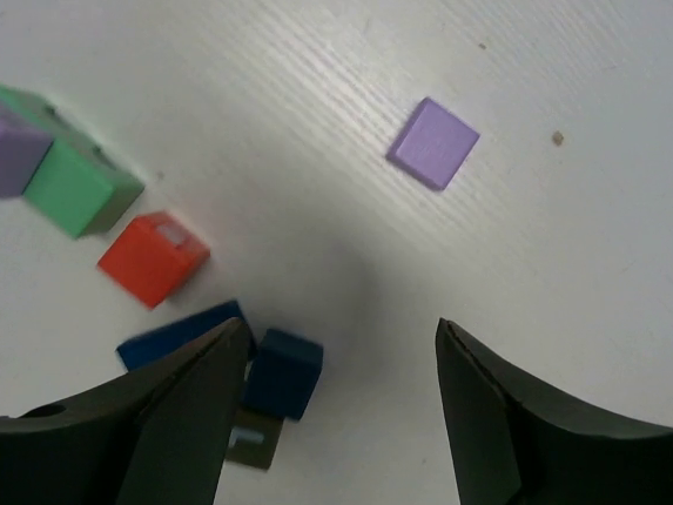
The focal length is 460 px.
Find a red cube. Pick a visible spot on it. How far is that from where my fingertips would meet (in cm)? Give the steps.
Where the fingertips would meet: at (341, 330), depth ≈ 14.9 cm
Red cube: at (153, 258), depth ≈ 19.2 cm
Ahead = object depth - fingertip depth = 19.2 - 14.9 = 4.3 cm
Right of the fingertips ≈ -8.1 cm
Down from the fingertips ≈ -2.5 cm
Straight-line distance = √(ahead² + right² + down²) = √(4.3² + (-8.1)² + (-2.5)²) = 9.5 cm
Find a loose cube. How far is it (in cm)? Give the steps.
Position in the image: (432, 143)
Edges: (411, 176), (453, 115)
Size in pixels = √((453 - 411)² + (176 - 115)²) = 74 px
True size ≈ 3.2 cm
Depth = focal length × true size / size in pixels = 460 × 3.2 / 74 = 19.9 cm
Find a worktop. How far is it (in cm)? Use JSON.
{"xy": [596, 226], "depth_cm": 22.8}
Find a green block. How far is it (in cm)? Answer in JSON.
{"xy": [79, 184], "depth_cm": 18.4}
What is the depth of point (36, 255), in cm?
21.8
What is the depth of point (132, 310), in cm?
22.7
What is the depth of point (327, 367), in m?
0.238
